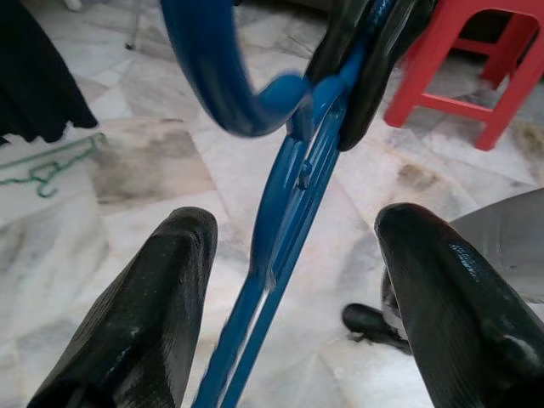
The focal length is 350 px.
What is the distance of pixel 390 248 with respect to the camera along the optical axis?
3.74 inches

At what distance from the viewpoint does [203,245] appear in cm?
8.7

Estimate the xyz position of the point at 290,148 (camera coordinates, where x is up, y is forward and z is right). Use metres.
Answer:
(0.016, 0.101, 0.004)

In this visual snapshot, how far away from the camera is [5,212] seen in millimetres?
931

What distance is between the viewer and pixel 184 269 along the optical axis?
0.070m

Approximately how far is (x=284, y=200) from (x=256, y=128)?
1.52 inches

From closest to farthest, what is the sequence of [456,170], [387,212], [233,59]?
[233,59], [387,212], [456,170]

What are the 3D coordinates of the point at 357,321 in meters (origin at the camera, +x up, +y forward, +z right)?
(-0.254, 0.745, 0.178)

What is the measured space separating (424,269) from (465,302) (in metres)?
0.013

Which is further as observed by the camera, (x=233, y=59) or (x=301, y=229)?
(x=301, y=229)

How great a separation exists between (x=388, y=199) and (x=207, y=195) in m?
0.486

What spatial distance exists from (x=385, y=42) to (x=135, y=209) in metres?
0.889

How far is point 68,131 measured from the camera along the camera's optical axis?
41.64 inches

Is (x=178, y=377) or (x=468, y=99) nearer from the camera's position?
(x=178, y=377)

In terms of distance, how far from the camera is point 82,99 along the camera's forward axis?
82.1cm

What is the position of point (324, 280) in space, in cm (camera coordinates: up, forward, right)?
(-18.2, 81.5, 11.6)

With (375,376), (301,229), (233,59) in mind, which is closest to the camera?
(233,59)

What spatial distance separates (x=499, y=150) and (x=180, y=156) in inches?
36.39

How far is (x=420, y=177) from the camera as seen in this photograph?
3.149ft

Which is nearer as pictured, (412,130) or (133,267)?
(133,267)

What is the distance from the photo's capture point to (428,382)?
0.244ft

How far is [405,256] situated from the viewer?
8.6cm

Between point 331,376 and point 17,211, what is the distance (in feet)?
2.980
